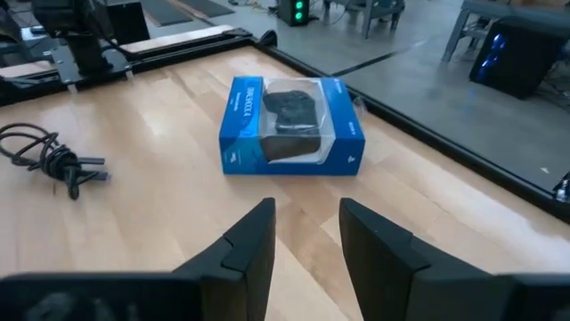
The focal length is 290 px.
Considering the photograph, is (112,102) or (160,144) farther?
(112,102)

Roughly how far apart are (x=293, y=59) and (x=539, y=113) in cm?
224.9

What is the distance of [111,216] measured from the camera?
1.146 feet

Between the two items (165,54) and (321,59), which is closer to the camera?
(165,54)

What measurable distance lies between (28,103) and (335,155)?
578 millimetres

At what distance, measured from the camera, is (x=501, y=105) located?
6.968 feet

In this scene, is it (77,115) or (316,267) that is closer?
(316,267)

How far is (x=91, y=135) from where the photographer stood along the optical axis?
1.542ft

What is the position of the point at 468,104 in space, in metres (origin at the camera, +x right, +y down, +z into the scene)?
(1.355, -0.407, 2.122)

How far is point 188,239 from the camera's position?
32.7 cm

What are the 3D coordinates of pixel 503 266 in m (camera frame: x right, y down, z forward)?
(0.233, 0.112, 0.306)

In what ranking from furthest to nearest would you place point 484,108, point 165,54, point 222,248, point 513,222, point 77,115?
point 484,108 > point 165,54 > point 77,115 > point 513,222 > point 222,248

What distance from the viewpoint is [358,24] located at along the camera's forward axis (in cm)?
355.9

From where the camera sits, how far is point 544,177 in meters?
1.57

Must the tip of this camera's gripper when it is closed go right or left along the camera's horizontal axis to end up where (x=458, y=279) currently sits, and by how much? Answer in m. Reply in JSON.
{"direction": "right", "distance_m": 0.018}

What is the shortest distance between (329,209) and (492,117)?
2.17m

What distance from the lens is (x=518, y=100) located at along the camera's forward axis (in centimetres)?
218.1

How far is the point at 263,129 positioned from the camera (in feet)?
1.25

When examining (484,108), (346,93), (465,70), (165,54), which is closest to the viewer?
(346,93)

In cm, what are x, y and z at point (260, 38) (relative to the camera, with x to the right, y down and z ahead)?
(-6.3, -31.9, 76.5)

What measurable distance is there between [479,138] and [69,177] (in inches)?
82.38

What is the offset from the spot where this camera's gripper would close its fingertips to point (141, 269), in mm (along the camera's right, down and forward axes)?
(-158, 94, 189)

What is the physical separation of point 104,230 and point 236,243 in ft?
1.10

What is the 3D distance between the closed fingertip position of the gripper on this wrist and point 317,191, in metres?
0.28

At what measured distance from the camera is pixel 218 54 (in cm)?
72.7

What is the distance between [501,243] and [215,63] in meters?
0.64

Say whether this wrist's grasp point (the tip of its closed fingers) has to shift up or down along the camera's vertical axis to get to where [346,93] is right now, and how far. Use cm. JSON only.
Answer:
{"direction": "up", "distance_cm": 12.2}
